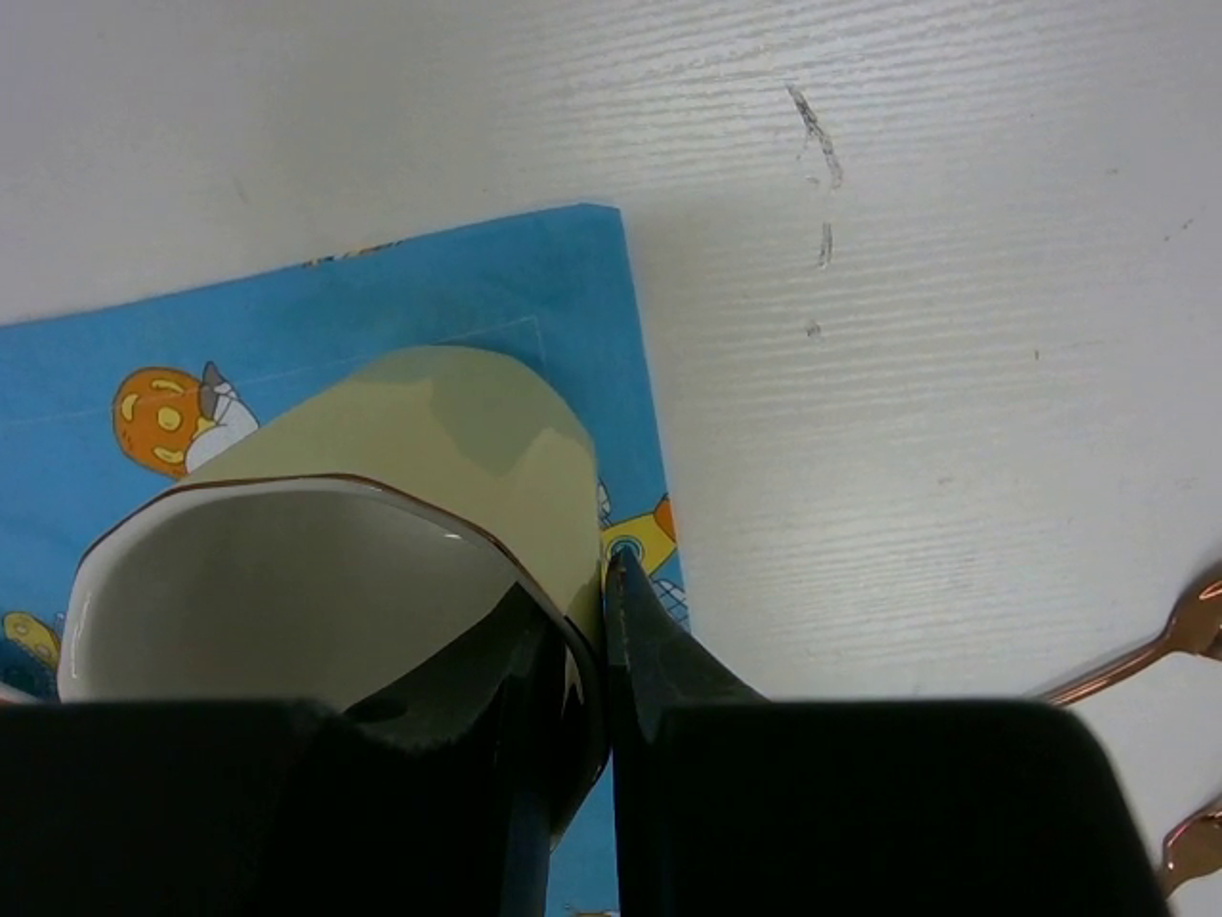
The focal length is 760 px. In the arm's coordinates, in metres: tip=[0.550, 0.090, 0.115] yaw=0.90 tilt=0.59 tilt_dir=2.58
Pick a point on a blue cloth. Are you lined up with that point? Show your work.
Blue cloth: at (531, 287)
Spot straight below the gripper: (617, 455)
Error right in the picture ≈ -0.023 m
Error up in the picture ≈ 0.048 m
Picture right, in the arm's axes = (cos(yaw), sin(yaw)) = (cos(0.90), sin(0.90)) = (0.622, 0.783)
Picture up, in the arm's axes = (-sin(yaw), cos(yaw)) = (-0.783, 0.622)
Move = error right × picture right + error up × picture up = -0.023 × (0.622, 0.783) + 0.048 × (-0.783, 0.622) = (-0.052, 0.012) m
Goal = tip + move = (0.550, 0.090) + (-0.052, 0.012) = (0.498, 0.102) m
Distance to move = √((-0.052)² + 0.012²) = 0.053 m
Lined up (within 0.02 m)? 0.053 ≥ 0.02, so no
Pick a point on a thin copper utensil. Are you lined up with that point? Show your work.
Thin copper utensil: at (1194, 625)
Spot straight below the gripper: (617, 455)
Error right in the picture ≈ 0.178 m
Error up in the picture ≈ -0.055 m
Picture right, in the arm's axes = (cos(yaw), sin(yaw)) = (cos(0.90), sin(0.90)) = (0.622, 0.783)
Picture up, in the arm's axes = (-sin(yaw), cos(yaw)) = (-0.783, 0.622)
Move = error right × picture right + error up × picture up = 0.178 × (0.622, 0.783) + (-0.055) × (-0.783, 0.622) = (0.154, 0.105) m
Goal = tip + move = (0.550, 0.090) + (0.154, 0.105) = (0.704, 0.195) m
Distance to move = √(0.154² + 0.105²) = 0.186 m
Lined up (within 0.02 m)? 0.186 ≥ 0.02, so no
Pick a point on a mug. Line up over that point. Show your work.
Mug: at (350, 535)
Spot straight below the gripper: (617, 455)
Error right in the picture ≈ -0.055 m
Error up in the picture ≈ -0.002 m
Picture right, in the arm's axes = (cos(yaw), sin(yaw)) = (cos(0.90), sin(0.90)) = (0.622, 0.783)
Picture up, in the arm's axes = (-sin(yaw), cos(yaw)) = (-0.783, 0.622)
Move = error right × picture right + error up × picture up = -0.055 × (0.622, 0.783) + (-0.002) × (-0.783, 0.622) = (-0.033, -0.044) m
Goal = tip + move = (0.550, 0.090) + (-0.033, -0.044) = (0.517, 0.046) m
Distance to move = √((-0.033)² + (-0.044)²) = 0.055 m
Lined up to begin with (within 0.02 m)? 0.055 ≥ 0.02, so no
